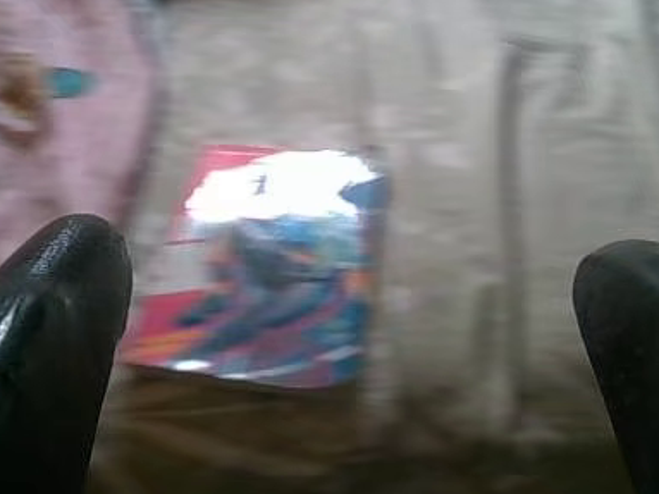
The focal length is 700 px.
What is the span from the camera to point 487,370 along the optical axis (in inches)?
16.86

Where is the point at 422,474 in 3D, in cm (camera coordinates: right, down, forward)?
(5.7, 14.1, 43.6)

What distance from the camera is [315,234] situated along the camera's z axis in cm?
48.1

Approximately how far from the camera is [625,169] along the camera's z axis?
0.526 meters

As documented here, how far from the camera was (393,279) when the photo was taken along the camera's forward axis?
46.3 centimetres

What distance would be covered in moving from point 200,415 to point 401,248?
17.4cm

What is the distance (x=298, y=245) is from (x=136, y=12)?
0.975 feet

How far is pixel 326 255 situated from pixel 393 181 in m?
0.093

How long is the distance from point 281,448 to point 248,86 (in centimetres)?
33.0

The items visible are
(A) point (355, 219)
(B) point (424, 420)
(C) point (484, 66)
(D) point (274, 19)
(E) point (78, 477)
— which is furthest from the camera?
(D) point (274, 19)

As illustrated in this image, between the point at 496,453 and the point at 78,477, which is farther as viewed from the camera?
the point at 496,453

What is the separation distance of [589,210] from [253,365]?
264 mm

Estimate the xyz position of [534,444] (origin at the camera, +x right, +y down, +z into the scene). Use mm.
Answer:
(122, 119, 423)

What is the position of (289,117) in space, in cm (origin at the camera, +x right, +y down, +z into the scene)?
(-3.4, -10.9, 58.3)

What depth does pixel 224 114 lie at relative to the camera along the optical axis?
0.587 meters

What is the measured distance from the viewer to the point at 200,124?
1.896ft

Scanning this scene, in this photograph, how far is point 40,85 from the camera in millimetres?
561

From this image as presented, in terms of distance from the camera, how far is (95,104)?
21.80 inches

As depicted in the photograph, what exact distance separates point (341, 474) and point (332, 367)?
0.222 feet

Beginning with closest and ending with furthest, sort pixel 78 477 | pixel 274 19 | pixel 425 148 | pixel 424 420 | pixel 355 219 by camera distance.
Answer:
pixel 78 477 < pixel 424 420 < pixel 355 219 < pixel 425 148 < pixel 274 19

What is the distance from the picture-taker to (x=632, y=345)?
8.6cm

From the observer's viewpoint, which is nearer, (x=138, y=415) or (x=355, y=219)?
(x=138, y=415)

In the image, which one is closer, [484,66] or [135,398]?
[135,398]
